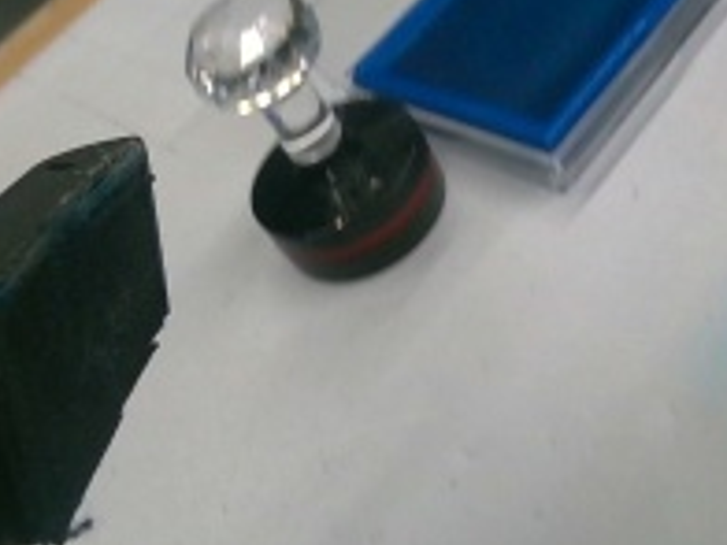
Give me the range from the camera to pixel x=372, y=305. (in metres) ~0.220 m.
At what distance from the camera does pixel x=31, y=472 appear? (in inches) ~3.0 in.
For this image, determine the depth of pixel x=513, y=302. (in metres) ~0.200 m.
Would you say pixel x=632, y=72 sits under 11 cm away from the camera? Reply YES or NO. NO.
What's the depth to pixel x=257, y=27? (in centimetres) ~18.7 cm.
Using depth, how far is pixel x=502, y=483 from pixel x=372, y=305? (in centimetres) ~6.5 cm.
